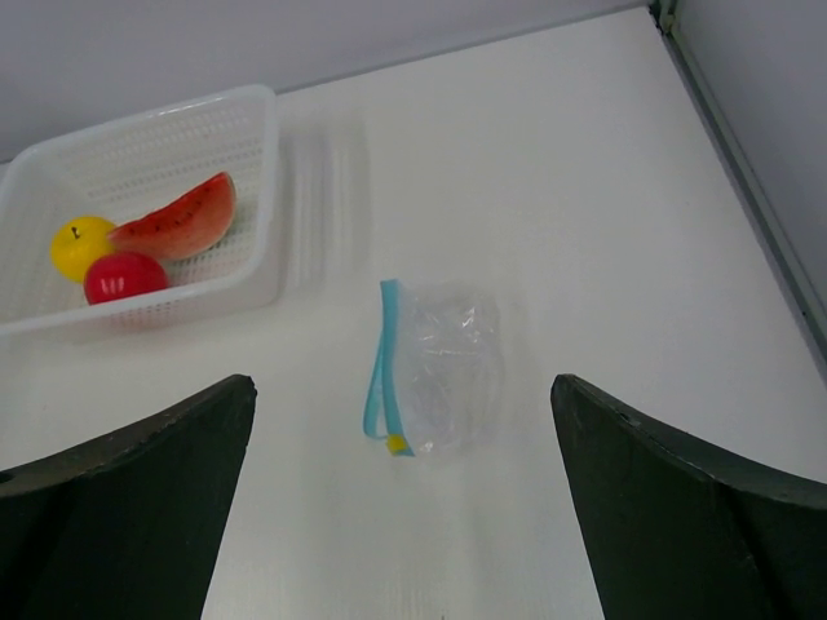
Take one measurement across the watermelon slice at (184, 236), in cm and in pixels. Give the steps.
Real size ≈ 6.0 cm
Opposite edges: (168, 206), (194, 254)
Size in the image = √((194 − 168)² + (254 − 206)²) = 55 px
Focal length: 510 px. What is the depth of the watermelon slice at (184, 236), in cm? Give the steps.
Depth = focal length × real size / size in the image = 510 × 6.0 / 55 = 55.6 cm
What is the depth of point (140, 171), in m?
0.637
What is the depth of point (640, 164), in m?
0.524
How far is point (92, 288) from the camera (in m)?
0.511
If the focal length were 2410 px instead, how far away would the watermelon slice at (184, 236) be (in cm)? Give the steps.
Depth = focal length × real size / size in the image = 2410 × 6.0 / 55 = 262.9 cm
